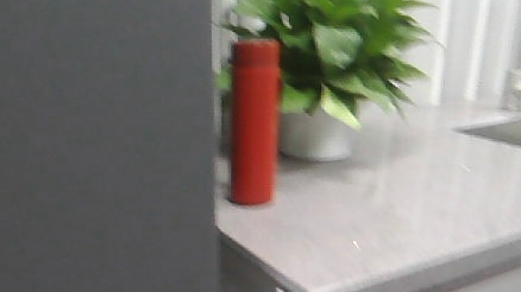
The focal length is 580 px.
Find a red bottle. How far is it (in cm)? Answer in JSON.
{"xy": [255, 119], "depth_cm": 84.4}
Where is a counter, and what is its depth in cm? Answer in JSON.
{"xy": [418, 221], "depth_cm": 83.9}
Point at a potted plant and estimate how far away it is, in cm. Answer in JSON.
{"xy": [327, 43], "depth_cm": 95.6}
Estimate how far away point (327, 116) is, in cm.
106.5
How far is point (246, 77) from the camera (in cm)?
82.4
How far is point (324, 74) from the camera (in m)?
0.98
